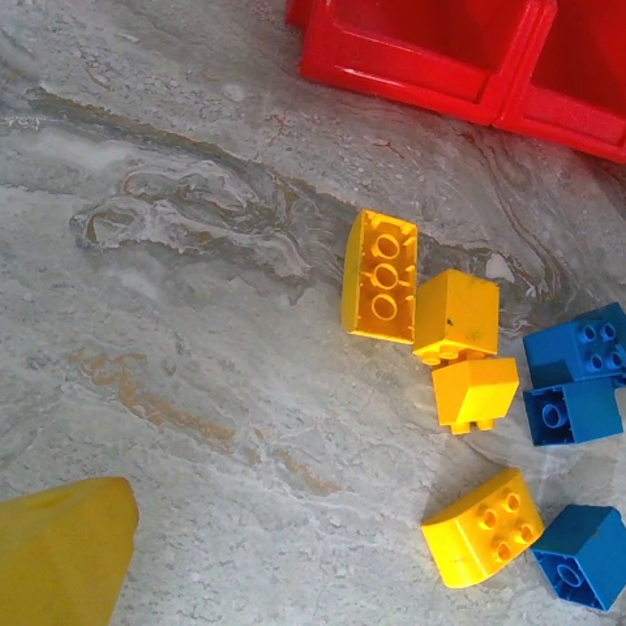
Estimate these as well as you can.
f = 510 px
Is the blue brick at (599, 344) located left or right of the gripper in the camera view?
right

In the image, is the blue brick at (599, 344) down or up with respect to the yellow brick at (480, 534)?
up

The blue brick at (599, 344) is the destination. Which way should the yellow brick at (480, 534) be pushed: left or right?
right

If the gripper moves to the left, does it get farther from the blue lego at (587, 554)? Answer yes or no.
yes

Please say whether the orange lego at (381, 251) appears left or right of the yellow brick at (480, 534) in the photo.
left

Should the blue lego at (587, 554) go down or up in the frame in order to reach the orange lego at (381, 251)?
up

